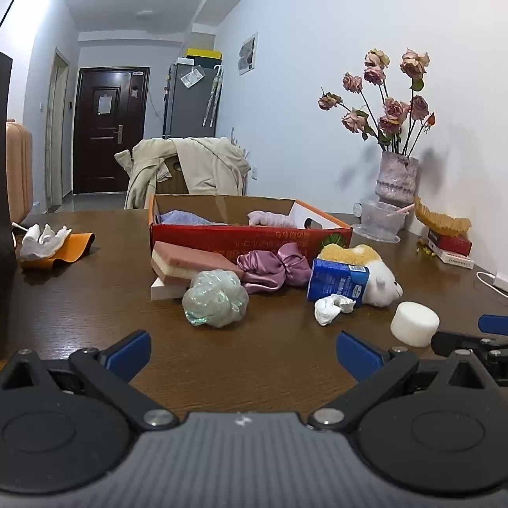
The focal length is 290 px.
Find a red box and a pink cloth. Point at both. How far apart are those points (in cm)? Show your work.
Red box: pixel (246, 238), depth ≈ 42.3 cm
Pink cloth: pixel (271, 218), depth ≈ 60.0 cm
Difference in the image plane ≈ 7.6 cm
Depth difference = 60.0 - 42.3 = 17.7 cm
Straight-line distance = √(difference in the image plane² + depth difference²) = √(7.6² + 17.7²) = 19.3 cm
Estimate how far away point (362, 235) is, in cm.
72.5
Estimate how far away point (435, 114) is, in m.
0.71
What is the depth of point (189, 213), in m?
0.57
